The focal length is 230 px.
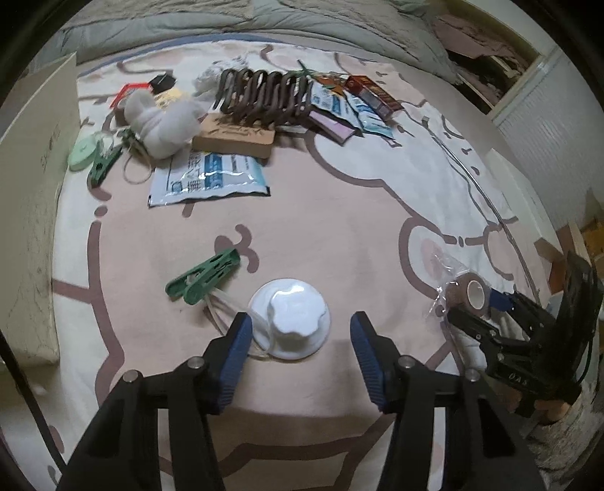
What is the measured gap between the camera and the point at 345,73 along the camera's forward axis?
361 millimetres

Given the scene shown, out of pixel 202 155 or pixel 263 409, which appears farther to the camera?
pixel 202 155

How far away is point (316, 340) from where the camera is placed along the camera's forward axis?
13.6cm

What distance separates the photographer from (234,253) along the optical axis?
14.6 centimetres

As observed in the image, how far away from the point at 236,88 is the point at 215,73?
0.072 m

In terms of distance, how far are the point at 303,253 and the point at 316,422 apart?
0.383 ft

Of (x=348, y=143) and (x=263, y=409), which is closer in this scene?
(x=263, y=409)

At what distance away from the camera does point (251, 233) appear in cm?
16.3

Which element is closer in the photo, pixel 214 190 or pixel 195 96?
pixel 214 190

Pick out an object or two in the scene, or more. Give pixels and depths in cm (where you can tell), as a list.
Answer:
- white suction knob (288, 322): 12.1 cm
- green clothes peg (204, 279): 12.5 cm
- brown wire rack (264, 94)
- white box wall (30, 211)
- blue-white pouch (207, 177): 16.6 cm

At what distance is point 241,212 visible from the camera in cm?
16.8

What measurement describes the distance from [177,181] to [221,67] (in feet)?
0.574

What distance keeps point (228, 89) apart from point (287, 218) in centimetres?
14.3

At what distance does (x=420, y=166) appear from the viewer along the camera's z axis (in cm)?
27.3

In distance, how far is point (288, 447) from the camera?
108 millimetres

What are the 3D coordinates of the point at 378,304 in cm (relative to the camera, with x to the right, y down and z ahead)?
(5.9, 3.4, 16.7)

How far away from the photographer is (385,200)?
218 mm

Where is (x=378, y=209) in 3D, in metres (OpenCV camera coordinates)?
(0.075, -0.047, 0.209)
